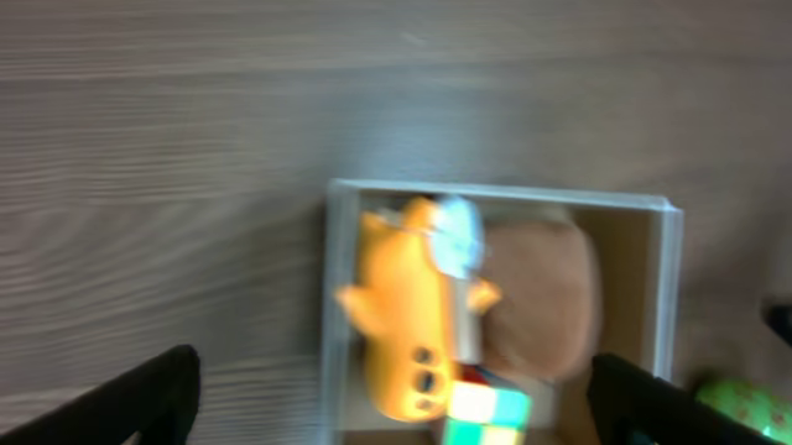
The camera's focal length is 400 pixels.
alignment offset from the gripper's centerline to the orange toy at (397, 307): 0.1 cm to the right / 8.1 cm down.
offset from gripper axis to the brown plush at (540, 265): 8.5 cm to the right / 5.4 cm down.
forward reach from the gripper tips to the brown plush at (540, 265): 13.2 cm.
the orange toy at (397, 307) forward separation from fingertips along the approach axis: 12.7 cm.
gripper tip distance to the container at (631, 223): 21.2 cm.
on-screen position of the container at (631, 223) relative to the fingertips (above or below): Above.
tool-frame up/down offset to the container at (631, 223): 3.5 cm down.
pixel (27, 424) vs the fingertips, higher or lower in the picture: Lower.
